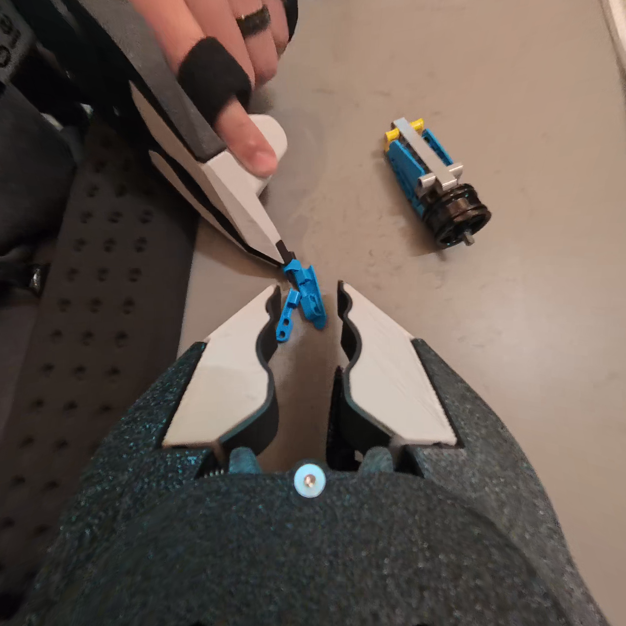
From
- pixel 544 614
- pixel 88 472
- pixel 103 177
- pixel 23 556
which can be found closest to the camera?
pixel 544 614

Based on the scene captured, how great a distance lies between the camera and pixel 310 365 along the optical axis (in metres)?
0.162

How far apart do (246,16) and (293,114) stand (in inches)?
3.46

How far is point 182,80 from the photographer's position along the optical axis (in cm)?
11.0

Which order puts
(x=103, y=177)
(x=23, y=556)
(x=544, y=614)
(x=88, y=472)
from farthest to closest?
(x=103, y=177) > (x=23, y=556) > (x=88, y=472) > (x=544, y=614)

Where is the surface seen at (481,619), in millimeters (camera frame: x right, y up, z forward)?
(24, -43, 37)

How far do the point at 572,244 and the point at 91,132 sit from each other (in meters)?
0.345

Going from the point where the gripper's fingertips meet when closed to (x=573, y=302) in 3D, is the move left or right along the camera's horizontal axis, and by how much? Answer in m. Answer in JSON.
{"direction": "right", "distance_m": 0.147}

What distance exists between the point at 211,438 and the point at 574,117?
0.273 metres

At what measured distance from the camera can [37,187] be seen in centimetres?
20.4

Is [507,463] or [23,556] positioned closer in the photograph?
[507,463]

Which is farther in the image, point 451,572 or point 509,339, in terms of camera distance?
point 509,339

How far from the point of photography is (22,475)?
0.499 ft

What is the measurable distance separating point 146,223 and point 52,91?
161 millimetres

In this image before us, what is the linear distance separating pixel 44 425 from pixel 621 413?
0.318m

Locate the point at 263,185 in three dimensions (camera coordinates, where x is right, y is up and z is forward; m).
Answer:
(-0.028, 0.071, 0.146)

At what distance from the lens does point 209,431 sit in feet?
0.211

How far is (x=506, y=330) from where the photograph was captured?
0.492 feet

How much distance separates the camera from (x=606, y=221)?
0.154 m

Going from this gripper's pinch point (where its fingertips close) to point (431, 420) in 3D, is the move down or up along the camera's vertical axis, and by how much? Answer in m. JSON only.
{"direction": "down", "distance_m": 0.043}

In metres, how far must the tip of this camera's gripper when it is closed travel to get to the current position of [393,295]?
0.052

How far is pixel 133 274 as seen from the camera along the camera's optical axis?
0.172 meters

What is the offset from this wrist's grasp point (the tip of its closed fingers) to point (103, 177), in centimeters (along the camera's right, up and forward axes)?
(-15.3, 8.4, 4.1)

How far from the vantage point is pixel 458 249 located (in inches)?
6.46

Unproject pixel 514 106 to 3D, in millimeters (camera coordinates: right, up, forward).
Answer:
(137, 141, 179)

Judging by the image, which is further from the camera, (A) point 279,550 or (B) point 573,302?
(B) point 573,302

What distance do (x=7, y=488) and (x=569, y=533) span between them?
0.984ft
